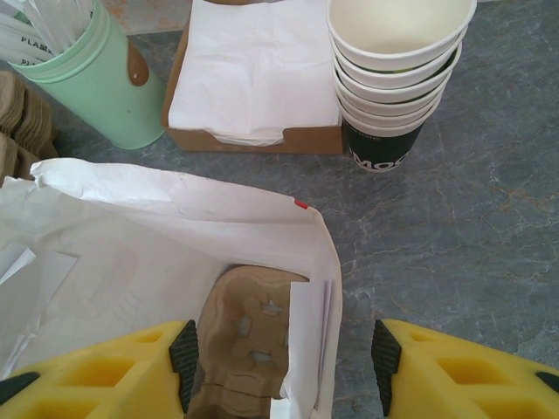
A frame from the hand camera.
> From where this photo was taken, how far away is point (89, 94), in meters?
Around 0.357 m
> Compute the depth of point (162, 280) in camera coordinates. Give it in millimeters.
Around 241 mm
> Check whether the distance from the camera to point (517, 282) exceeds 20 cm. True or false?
True
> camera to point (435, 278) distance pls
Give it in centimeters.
Around 33.0 cm
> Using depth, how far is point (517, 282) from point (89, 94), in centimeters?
Around 46.5 cm
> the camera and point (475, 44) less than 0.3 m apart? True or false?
False
